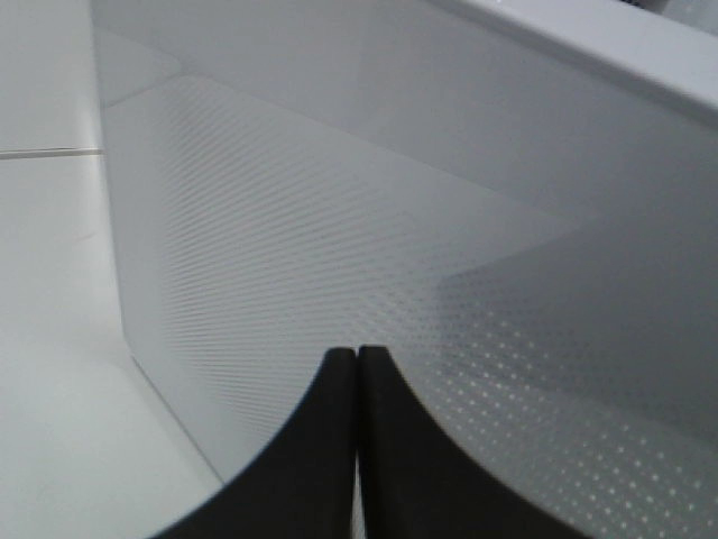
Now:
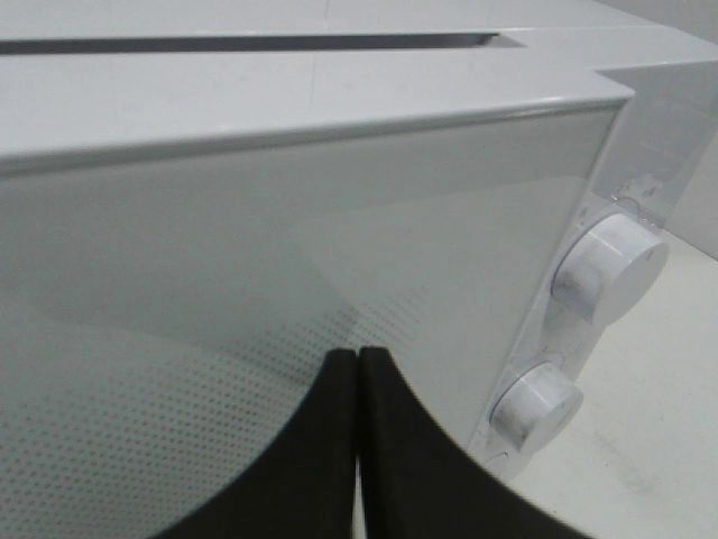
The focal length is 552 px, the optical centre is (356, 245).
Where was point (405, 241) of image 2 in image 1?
out of view
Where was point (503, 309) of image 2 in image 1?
out of view
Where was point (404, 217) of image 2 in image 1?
out of view
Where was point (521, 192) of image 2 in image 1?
out of view
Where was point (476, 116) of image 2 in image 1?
out of view
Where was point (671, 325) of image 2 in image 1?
out of view
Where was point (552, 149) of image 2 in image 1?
out of view
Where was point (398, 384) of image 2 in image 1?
on the gripper
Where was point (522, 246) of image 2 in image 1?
out of view
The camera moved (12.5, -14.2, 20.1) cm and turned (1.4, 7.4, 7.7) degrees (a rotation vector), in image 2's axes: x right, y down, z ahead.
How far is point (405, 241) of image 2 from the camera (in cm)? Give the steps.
Same point in image 1: out of view, so can't triangulate
Estimated depth ≈ 11.5 cm
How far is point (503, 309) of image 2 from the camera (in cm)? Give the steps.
Same point in image 1: out of view, so can't triangulate
Estimated depth ≈ 15.6 cm
